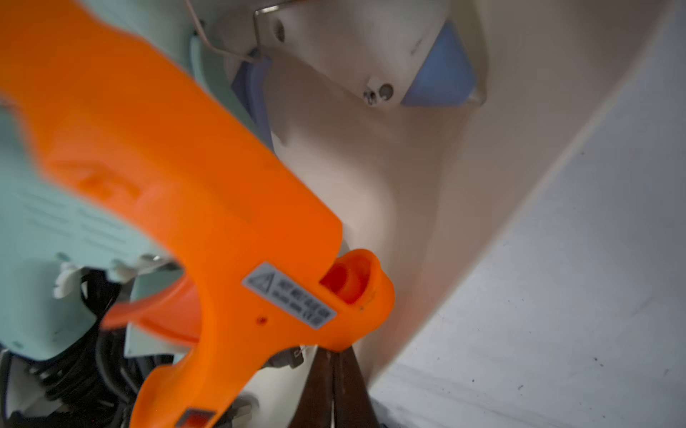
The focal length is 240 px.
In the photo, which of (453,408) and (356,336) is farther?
(453,408)

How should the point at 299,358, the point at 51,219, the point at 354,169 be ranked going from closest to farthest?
the point at 51,219 < the point at 354,169 < the point at 299,358

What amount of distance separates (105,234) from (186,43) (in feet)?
0.20

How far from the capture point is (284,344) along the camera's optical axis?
0.07m

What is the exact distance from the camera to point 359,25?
78 mm

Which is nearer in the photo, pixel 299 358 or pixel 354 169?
pixel 354 169

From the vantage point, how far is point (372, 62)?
0.274 feet

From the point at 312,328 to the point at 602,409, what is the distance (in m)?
0.23

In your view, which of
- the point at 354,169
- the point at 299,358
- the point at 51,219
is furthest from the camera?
the point at 299,358

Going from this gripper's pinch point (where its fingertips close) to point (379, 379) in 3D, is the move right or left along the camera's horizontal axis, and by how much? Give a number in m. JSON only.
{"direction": "right", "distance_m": 0.035}

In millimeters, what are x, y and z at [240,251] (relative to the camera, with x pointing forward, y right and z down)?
(53, -21, 8)

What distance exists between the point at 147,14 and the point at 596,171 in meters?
0.19

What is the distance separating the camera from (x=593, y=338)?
0.15 metres

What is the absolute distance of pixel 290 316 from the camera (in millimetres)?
66

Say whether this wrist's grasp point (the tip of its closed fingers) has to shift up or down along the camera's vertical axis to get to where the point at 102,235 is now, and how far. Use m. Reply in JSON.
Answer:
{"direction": "up", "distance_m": 0.044}

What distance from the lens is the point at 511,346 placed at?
162 mm

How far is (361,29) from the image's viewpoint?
7.9cm

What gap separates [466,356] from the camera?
0.17 m

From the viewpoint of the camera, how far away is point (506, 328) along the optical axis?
0.16 m

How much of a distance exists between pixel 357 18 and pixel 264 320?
0.09 meters

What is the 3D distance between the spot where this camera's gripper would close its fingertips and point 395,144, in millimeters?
96

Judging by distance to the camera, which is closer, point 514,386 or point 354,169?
point 354,169

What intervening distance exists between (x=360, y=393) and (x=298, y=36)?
10.7 centimetres

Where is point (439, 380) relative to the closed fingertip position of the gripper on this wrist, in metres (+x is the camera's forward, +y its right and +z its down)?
(0.084, 0.078, 0.066)

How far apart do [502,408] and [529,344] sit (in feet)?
0.19

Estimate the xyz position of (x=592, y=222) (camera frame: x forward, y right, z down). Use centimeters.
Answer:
(13.1, 14.1, 0.4)

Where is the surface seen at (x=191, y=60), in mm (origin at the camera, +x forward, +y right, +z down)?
(65, -38, -39)
